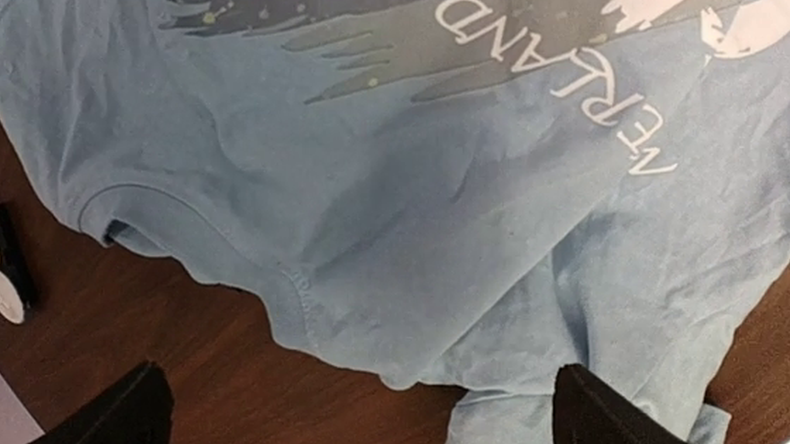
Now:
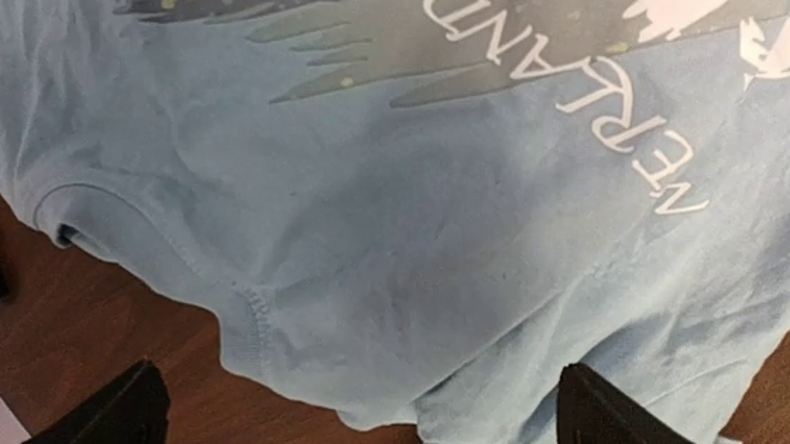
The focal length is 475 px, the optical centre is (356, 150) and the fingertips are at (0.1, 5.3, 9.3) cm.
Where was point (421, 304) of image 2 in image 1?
[443, 265]
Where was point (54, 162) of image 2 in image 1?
[99, 166]
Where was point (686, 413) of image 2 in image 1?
[680, 362]
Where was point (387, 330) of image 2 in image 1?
[415, 292]
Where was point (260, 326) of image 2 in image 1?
[303, 301]
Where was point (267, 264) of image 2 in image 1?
[307, 244]
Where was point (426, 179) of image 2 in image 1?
[444, 159]
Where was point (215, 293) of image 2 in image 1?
[261, 276]
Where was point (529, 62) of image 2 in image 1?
[526, 57]
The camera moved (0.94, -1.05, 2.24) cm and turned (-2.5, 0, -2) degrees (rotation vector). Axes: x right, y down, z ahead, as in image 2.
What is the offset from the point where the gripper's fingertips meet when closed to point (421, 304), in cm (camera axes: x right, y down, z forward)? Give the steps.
Match in image 1: (443, 265)
Lens distortion: small
Corrected for the turn = (443, 265) rotated by (2.5, 0, 2) degrees = (438, 246)
Parallax in y = 246 - 304 = -58 px
Pixels from centre = 246 - 150 = 96 px
Depth = (focal length × move down - pixels from centre × move ahead) / parallax = (475 × (-1.05) - 96 × 2.24) / (-58) = (-498.75 - 215.04) / (-58) = -713.79 / (-58) = 12.3 cm
Right of the camera ≈ 1.8 cm
Down from the camera ≈ 4.1 cm
Offset = (right, down, depth) - fingertips = (1.8, 4.1, 12.3) - (0.1, 5.3, 9.3) = (1.7, -1.2, 3.0) cm
Would the fingertips close on that exact spot? no
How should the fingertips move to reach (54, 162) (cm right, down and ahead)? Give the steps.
Match in image 1: (99, 166)
Lens distortion: too large to triangulate
Estimated depth ≈ 17.0 cm
Right of the camera ≈ -12.5 cm
Down from the camera ≈ 0.5 cm
Offset = (right, down, depth) - fingertips = (-12.5, 0.5, 17.0) - (0.1, 5.3, 9.3) = (-12.6, -4.8, 7.7) cm
Would the fingertips close on that exact spot? no
